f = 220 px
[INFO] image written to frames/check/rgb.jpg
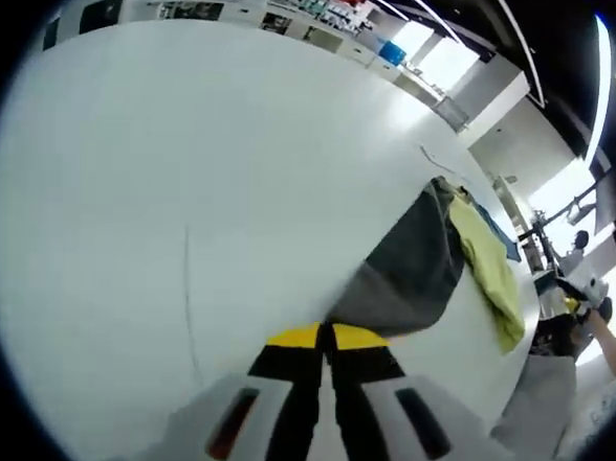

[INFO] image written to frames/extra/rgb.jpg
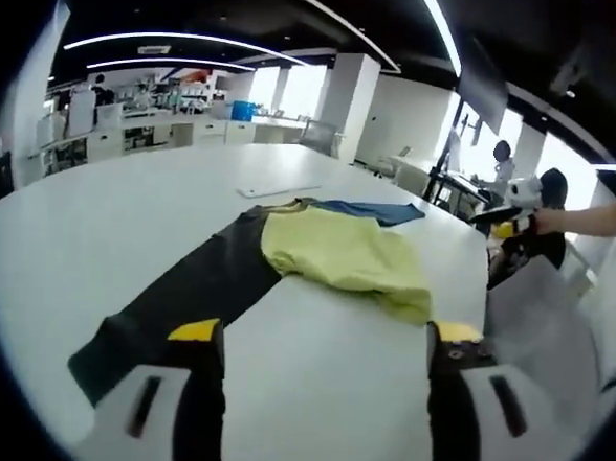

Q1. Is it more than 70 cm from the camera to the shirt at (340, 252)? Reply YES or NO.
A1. NO

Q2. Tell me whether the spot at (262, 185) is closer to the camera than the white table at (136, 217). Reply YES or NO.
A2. NO

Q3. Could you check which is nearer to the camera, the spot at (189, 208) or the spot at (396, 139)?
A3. The spot at (189, 208)

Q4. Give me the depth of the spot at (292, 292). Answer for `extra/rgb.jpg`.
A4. ~29.3 cm

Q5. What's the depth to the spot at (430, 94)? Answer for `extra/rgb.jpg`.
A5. ~376.2 cm

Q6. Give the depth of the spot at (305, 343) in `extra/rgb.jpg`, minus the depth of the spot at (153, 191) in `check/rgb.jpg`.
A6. 8.3 cm

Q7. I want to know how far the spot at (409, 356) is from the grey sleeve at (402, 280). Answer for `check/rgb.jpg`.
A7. ~7.5 cm

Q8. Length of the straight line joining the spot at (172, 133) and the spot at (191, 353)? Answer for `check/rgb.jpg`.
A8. ~19.8 cm

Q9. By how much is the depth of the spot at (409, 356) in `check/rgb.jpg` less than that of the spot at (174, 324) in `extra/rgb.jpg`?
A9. 3.9 cm

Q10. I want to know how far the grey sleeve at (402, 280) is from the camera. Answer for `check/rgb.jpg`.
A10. ~19.1 cm

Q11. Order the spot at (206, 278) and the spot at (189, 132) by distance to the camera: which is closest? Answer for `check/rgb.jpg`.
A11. The spot at (206, 278)

